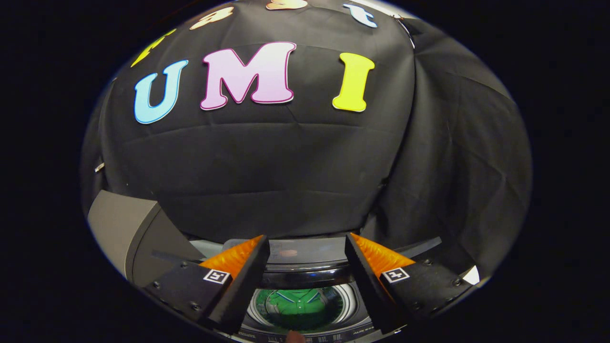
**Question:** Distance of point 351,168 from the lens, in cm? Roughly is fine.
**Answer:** That's 68 centimetres.

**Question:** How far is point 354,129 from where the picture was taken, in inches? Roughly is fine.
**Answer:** It's 22 inches away.

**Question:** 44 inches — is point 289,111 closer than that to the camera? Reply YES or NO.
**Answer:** YES

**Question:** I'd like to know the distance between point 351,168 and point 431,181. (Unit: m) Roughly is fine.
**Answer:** approx 0.40 metres

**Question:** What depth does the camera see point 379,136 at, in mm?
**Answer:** Estimated at 609 millimetres.

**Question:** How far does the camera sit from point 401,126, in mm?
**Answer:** Around 591 millimetres.

